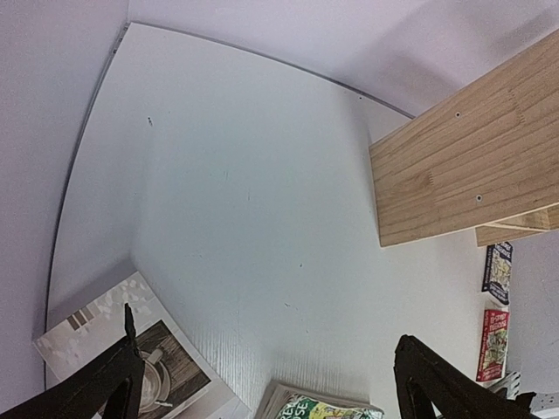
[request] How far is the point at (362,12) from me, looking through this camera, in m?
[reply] 0.420 m
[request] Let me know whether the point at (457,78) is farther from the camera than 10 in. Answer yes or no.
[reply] Yes
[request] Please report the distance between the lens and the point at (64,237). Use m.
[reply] 0.309 m
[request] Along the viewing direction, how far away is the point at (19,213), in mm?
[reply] 204 mm
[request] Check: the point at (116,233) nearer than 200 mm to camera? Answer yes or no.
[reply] No
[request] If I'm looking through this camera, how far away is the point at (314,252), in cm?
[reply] 44.7 cm
